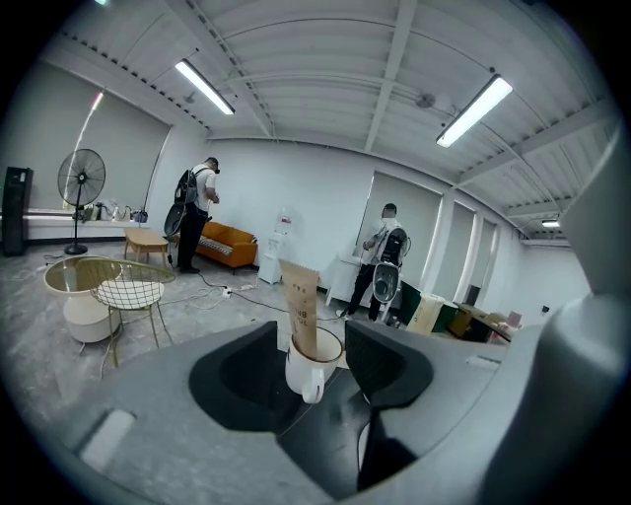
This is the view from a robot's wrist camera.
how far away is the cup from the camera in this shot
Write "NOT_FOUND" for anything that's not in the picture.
approx. 0.17 m
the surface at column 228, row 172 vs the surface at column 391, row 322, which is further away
the surface at column 228, row 172
